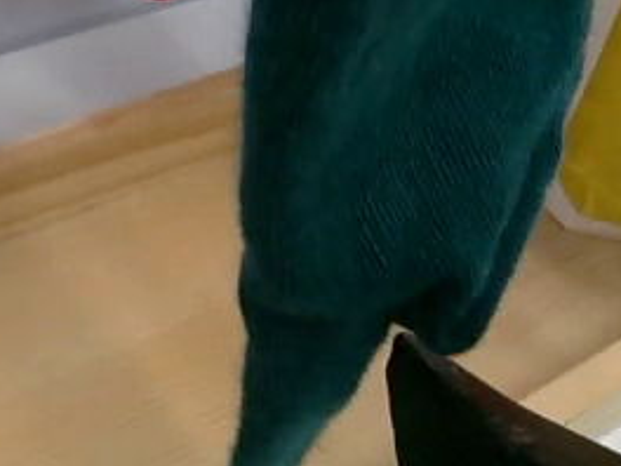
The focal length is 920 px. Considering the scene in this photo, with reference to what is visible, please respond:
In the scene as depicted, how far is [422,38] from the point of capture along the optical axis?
0.11 m

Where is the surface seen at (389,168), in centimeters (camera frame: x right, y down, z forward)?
(0.9, -0.8, 11.8)

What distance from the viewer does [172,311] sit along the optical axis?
41.1 cm

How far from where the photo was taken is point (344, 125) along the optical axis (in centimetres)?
11.2

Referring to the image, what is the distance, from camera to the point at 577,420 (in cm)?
36.2

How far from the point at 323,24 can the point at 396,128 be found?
1.9 centimetres

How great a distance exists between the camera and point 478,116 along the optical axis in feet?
0.39

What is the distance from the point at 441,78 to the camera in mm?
116

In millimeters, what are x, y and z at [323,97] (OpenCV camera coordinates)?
(1, -16, 107)

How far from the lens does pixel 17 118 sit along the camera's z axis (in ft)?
1.62

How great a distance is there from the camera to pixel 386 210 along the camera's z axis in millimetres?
120

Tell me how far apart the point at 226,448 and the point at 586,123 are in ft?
0.62

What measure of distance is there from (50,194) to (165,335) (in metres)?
0.09

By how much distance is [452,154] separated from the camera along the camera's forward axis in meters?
0.12

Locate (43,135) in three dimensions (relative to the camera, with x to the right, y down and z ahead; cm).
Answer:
(-12.3, -4.5, 41.1)
